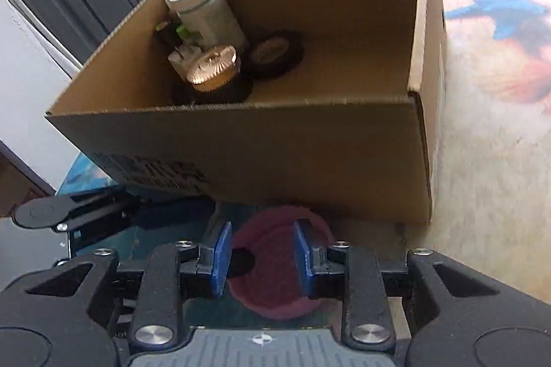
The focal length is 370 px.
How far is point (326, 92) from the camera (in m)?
0.343
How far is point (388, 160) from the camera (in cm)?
18.5
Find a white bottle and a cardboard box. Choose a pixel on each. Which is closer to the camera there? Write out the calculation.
White bottle: pixel (198, 1), depth: about 36.6 cm
Cardboard box: pixel (344, 133), depth: about 18.1 cm
Comparison: 18.1 < 36.6
Closer: cardboard box
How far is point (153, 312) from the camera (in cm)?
6.4
